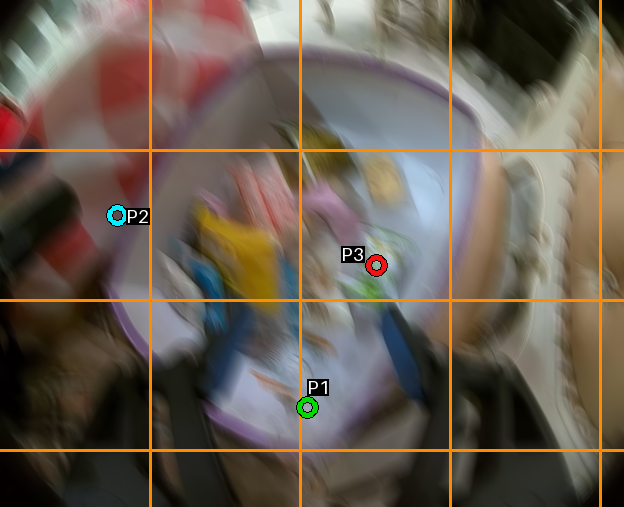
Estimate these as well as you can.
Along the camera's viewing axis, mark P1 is 173 mm out.
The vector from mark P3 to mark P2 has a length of 239 mm.
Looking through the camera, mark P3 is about 200 mm away.
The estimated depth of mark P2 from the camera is 161 mm.
